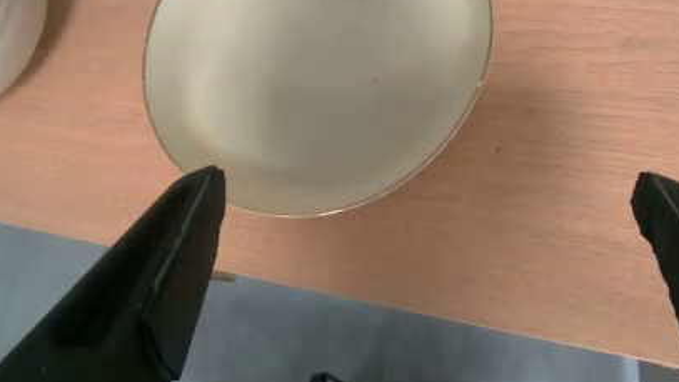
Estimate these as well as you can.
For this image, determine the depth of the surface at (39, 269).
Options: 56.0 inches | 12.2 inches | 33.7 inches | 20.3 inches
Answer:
33.7 inches
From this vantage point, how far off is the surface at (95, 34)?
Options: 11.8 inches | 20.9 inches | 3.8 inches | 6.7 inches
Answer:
11.8 inches
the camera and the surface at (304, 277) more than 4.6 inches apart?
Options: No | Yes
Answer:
Yes
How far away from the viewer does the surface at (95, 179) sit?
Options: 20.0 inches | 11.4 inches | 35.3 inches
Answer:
11.4 inches
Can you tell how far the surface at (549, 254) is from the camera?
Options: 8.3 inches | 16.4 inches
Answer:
8.3 inches
